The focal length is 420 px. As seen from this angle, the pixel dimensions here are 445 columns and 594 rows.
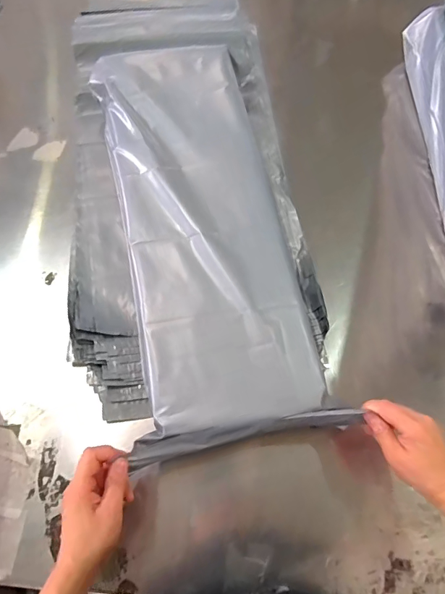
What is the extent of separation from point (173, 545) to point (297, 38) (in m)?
0.982

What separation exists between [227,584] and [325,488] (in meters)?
0.169

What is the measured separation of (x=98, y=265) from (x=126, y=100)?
255mm

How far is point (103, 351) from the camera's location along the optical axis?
1.938ft

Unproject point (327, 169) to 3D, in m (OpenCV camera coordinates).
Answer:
(0.181, -0.220, 0.721)

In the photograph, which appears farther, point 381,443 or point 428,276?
point 428,276

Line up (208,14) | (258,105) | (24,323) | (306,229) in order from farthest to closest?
(208,14) → (258,105) → (306,229) → (24,323)

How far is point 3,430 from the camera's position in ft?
1.842

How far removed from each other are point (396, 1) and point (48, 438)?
4.115 ft

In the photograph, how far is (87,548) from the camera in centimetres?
39.4

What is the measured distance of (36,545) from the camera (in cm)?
51.2

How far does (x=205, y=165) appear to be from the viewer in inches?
23.54

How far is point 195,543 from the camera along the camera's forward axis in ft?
1.698

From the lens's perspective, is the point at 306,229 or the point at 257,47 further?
the point at 257,47

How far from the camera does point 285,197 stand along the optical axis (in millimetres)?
713

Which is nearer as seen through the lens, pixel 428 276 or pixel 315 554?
pixel 315 554

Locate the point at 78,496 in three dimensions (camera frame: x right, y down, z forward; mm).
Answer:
(-144, 199, 417)

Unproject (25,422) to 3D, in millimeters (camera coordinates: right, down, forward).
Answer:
(-268, 171, 570)

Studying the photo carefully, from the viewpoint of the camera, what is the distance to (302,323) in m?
0.532

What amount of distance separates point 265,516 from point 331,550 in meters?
0.092

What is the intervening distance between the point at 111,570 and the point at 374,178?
1007 millimetres

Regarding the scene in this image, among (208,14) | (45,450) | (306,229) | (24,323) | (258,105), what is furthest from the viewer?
(208,14)

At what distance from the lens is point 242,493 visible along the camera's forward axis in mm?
547
